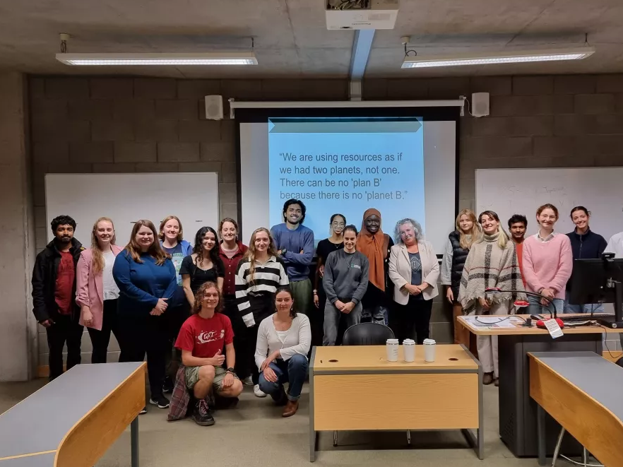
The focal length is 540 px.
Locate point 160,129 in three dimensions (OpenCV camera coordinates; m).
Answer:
(-1.50, -1.04, 5.41)

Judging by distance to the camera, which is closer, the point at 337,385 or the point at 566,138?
the point at 337,385

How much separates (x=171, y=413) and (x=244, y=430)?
1.93 feet

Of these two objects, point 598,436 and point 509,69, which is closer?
point 598,436

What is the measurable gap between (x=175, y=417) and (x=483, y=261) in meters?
2.73

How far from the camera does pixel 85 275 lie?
442 cm

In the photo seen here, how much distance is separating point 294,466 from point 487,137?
3698 mm

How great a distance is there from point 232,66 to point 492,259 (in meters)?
2.89

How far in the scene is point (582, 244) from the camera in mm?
4953

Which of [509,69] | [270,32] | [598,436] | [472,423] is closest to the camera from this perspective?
[598,436]

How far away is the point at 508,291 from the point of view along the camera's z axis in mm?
3952

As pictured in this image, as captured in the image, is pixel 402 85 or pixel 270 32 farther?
pixel 402 85

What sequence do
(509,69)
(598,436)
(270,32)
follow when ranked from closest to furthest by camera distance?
(598,436) → (270,32) → (509,69)

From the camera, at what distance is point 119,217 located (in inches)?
212

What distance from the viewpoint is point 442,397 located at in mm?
3151

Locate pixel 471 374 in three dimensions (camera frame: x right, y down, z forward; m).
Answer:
(0.95, 0.83, 3.15)

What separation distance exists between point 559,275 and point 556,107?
2.04 metres

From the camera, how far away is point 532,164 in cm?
534

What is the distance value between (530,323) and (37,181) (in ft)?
15.4

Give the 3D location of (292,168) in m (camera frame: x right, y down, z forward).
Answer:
(-0.19, -0.65, 5.36)

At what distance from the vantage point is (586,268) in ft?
10.3

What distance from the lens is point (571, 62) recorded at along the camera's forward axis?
4826mm

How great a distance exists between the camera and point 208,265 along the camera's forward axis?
4.53m
